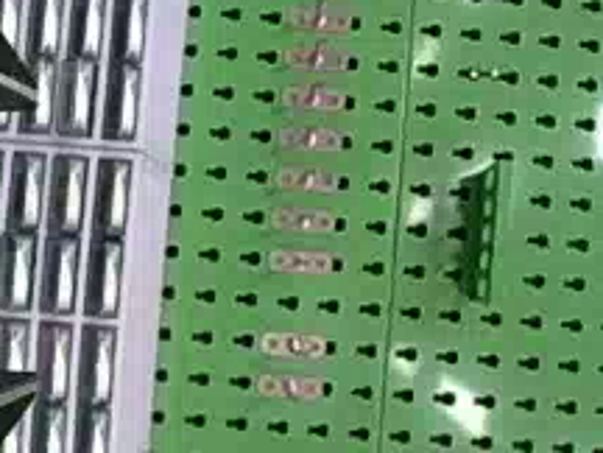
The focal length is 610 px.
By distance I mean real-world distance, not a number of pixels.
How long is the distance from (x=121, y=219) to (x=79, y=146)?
0.270 feet

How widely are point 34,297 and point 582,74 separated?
0.677 meters

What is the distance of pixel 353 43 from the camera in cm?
74.8

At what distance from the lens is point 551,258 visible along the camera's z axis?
2.404ft

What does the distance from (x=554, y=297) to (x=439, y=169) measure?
0.208 m

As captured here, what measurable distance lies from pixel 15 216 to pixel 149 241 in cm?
13.7

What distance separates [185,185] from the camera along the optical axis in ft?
2.406

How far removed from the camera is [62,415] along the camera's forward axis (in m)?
0.565

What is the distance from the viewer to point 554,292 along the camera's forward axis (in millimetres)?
729

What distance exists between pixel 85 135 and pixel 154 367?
29.3cm

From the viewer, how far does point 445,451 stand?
2.341 feet

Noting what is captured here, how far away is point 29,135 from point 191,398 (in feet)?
1.151

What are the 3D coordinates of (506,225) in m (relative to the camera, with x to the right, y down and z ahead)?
(0.226, -0.001, 0.669)

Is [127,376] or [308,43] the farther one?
[308,43]

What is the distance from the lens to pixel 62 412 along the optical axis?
1.854 ft

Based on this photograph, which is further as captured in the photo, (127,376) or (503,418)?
(503,418)

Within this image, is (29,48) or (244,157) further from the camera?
(244,157)

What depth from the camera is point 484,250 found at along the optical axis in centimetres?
68.3

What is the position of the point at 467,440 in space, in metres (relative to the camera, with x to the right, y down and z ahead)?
(0.198, 0.255, 0.715)

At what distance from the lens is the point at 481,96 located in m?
0.745

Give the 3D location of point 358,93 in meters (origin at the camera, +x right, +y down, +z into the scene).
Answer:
(0.070, -0.162, 0.743)
